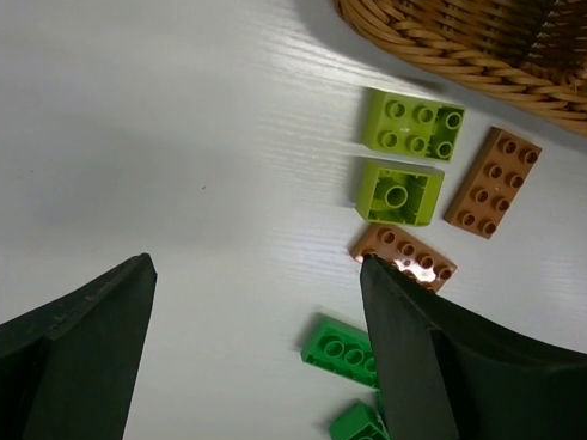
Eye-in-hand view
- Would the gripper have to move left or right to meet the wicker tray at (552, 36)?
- Horizontally, the wicker tray at (552, 36) is offset from the gripper to the right.
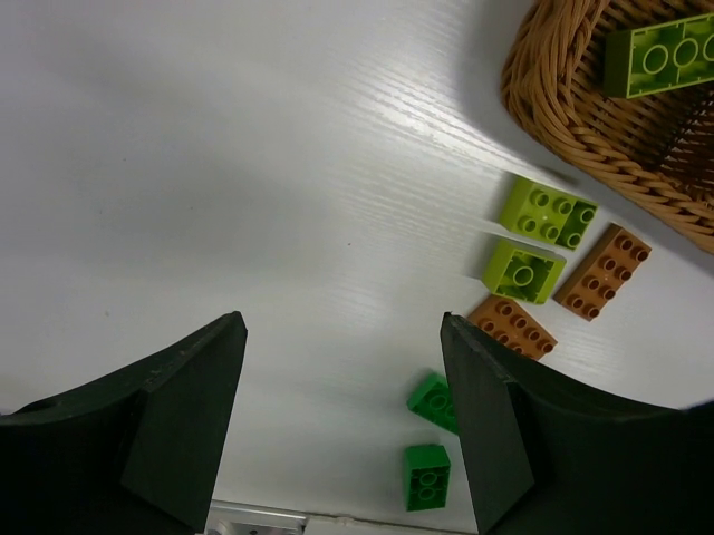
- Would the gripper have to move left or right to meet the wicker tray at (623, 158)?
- Horizontally, the wicker tray at (623, 158) is offset from the gripper to the right.
